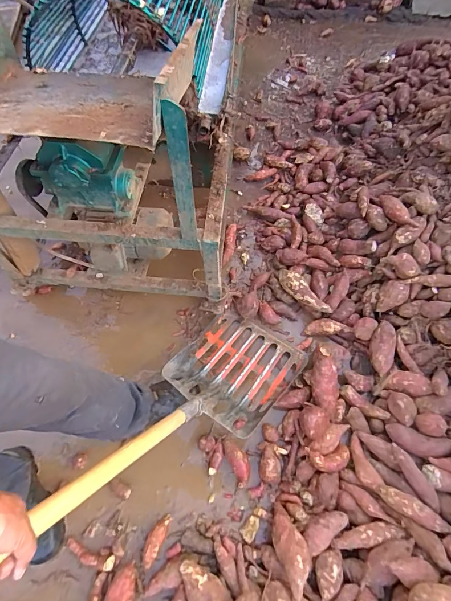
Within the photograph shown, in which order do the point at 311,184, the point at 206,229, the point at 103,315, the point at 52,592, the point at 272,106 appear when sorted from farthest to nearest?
the point at 272,106 > the point at 311,184 > the point at 103,315 > the point at 52,592 > the point at 206,229

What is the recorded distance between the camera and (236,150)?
162.0 cm

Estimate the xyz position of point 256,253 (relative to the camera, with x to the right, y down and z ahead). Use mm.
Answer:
(128, -208, 1399)

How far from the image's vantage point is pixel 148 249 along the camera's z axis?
3.554 feet

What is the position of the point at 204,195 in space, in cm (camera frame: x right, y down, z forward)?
(-8.2, -43.7, 133.6)

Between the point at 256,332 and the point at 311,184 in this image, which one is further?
the point at 311,184

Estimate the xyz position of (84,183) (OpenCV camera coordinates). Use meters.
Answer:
(-0.337, -0.287, 0.789)

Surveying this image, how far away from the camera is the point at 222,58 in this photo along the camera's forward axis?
1173 mm

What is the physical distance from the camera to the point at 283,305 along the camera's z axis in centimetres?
127.3

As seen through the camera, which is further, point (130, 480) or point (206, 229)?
point (130, 480)

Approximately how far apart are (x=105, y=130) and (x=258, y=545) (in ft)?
3.48

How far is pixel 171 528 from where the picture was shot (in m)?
1.04

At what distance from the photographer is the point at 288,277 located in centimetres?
123.1

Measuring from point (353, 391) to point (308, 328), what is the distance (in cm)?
23.9

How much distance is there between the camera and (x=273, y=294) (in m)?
1.30

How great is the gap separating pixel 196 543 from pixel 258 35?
9.236 ft

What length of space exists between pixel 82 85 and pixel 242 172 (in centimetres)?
93.0

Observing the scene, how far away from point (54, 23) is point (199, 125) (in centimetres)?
69.7

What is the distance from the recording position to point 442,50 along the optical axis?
5.628 feet

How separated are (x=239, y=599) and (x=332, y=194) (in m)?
1.34

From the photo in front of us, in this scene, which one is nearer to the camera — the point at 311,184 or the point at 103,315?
the point at 103,315

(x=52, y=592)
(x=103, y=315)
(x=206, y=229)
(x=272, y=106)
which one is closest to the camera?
(x=206, y=229)

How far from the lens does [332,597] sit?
0.92 m
